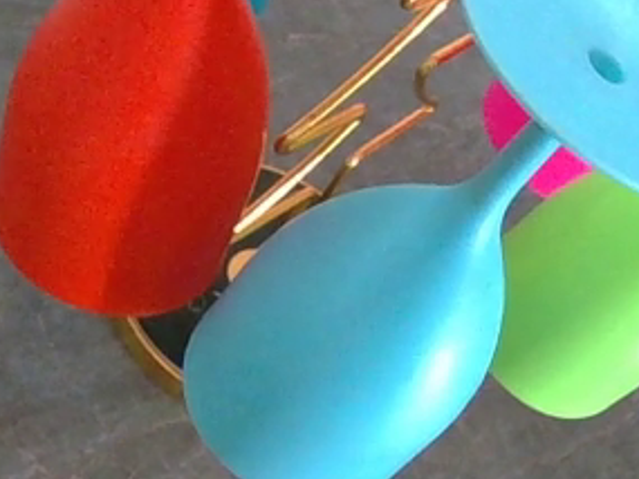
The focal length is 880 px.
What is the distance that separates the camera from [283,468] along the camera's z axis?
26.3 centimetres

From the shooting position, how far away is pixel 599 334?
31.4 centimetres

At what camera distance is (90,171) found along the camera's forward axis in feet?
0.817

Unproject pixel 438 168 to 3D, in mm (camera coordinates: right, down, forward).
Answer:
(81, -47, 612)

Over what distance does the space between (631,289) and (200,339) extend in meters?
0.148

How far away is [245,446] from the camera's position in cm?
26.5

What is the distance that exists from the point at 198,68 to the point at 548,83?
4.16 inches

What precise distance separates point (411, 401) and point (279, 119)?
1.187ft

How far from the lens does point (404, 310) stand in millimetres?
224

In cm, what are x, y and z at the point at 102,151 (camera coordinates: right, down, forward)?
(-5.9, -2.3, 24.5)

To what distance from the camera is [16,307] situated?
0.430m

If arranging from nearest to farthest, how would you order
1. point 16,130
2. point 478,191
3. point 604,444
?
point 478,191
point 16,130
point 604,444

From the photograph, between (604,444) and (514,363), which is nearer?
(514,363)

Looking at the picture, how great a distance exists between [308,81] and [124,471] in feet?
0.989

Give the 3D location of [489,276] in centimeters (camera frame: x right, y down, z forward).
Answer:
(4.4, 1.0, 22.8)

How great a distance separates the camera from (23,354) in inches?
16.48

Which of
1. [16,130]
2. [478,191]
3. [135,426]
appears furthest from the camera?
[135,426]

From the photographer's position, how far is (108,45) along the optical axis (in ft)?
0.779

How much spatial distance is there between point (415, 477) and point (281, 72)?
28.1cm

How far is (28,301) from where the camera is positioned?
1.427 feet

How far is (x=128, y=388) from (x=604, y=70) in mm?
307

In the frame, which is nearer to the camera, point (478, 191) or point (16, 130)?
point (478, 191)

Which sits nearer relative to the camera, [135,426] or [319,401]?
[319,401]
